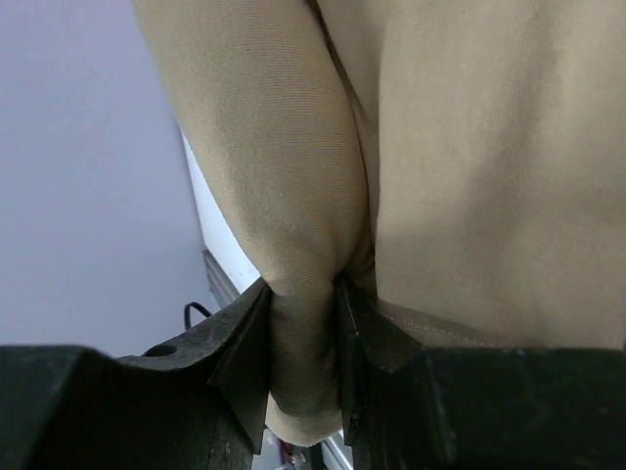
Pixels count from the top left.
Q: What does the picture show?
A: Two dark gripper fingers are pinching a fold of tan fabric, with a pale surface to the left.
Q: What's the depth to the tan t-shirt located at column 470, row 167 in millimetres?
A: That's 87mm.
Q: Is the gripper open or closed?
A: The gripper is mostly closed, pinching a fold of cloth.
Q: Distance from camera to the spot at pixel column 280, row 243: does it exceed 60mm?
A: Yes
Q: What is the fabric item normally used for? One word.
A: Wearing
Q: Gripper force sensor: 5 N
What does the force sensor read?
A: The gripper force sensor reads 5 N.
